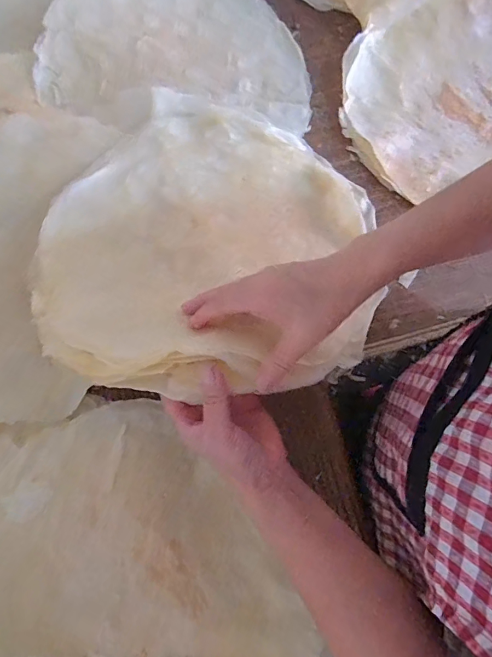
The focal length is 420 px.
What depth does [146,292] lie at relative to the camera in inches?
16.71

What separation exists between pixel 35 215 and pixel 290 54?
390 mm

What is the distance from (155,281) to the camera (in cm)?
43.7

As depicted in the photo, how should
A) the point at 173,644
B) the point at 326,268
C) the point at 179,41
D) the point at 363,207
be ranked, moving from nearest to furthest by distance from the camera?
the point at 326,268
the point at 173,644
the point at 363,207
the point at 179,41

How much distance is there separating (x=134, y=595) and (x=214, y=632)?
7.7cm

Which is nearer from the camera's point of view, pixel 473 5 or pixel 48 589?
pixel 48 589

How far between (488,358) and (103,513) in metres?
0.361

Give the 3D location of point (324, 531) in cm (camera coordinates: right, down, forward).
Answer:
(6.0, 15.5, 32.5)

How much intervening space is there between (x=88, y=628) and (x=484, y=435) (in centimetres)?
37.4

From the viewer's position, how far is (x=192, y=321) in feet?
1.180

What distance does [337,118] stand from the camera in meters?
0.531

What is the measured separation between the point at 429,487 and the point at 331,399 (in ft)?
0.582

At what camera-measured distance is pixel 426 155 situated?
0.505m

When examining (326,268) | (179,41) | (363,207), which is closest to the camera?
(326,268)

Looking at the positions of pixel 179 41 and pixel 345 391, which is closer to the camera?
pixel 345 391

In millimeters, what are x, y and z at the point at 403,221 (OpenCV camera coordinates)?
(120, -82, 316)

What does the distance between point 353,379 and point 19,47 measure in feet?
1.887

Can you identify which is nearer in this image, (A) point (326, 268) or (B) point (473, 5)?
(A) point (326, 268)

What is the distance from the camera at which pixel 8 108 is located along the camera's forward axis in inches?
20.77

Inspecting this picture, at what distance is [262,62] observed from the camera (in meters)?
0.550

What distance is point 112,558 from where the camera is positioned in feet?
1.304

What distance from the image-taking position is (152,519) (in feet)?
1.338

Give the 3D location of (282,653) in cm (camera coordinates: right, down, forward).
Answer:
(3.3, 28.5, 37.7)
